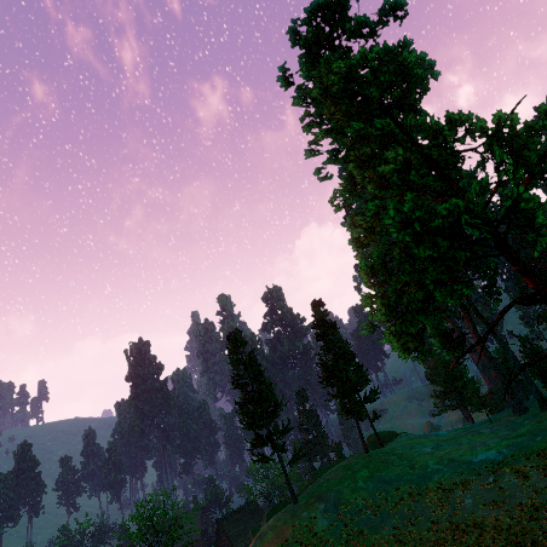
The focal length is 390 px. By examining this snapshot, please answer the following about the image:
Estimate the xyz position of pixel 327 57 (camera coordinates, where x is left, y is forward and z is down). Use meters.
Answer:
(-1.98, 13.29, -7.94)

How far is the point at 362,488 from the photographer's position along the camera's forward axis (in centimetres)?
3559

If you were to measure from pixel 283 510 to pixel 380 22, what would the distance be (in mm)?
39131

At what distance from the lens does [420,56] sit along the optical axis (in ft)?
39.6

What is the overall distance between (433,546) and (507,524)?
502cm

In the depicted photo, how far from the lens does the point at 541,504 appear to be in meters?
25.9

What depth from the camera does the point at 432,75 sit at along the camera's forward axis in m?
12.2

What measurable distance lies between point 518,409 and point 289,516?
25.2 m

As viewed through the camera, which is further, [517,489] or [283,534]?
[283,534]

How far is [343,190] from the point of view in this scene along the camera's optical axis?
1331 cm

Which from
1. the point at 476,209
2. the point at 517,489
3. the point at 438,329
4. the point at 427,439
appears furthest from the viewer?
the point at 427,439

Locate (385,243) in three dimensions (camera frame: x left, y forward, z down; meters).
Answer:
(-3.50, 12.01, -1.01)

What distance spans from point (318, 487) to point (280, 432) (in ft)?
18.7

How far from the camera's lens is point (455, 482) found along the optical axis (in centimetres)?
3226

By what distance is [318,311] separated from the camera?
45.9 metres

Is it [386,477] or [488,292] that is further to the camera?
[386,477]

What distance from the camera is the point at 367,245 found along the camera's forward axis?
1426 centimetres

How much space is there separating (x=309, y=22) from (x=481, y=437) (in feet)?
134

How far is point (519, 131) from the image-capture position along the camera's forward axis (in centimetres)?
811

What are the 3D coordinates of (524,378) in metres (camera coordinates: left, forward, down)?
(-24.54, 39.17, 9.84)

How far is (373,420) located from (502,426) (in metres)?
13.5

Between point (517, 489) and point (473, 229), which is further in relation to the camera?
point (517, 489)

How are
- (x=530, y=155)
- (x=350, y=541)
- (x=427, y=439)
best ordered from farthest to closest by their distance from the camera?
(x=427, y=439) → (x=350, y=541) → (x=530, y=155)
